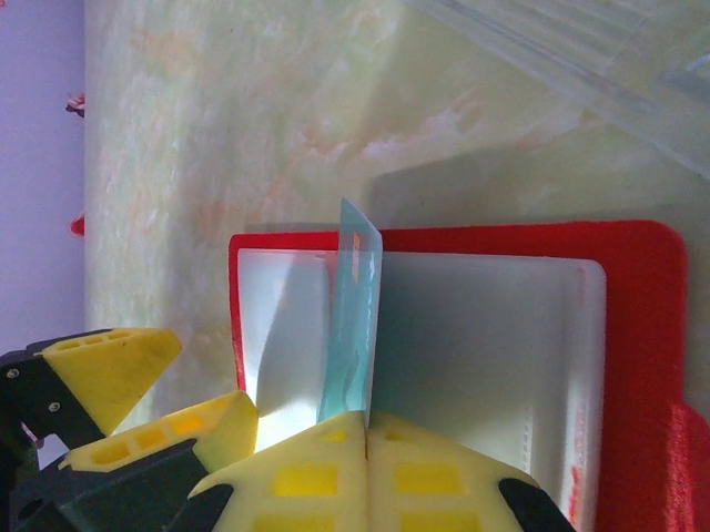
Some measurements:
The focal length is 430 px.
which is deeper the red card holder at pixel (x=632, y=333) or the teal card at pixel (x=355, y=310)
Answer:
The teal card
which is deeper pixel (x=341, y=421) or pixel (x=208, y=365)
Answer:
Pixel (x=208, y=365)
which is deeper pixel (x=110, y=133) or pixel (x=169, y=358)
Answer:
Pixel (x=110, y=133)
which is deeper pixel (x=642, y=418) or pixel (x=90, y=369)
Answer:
Pixel (x=90, y=369)
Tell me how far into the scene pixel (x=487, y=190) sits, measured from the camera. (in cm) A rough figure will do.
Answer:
10 cm
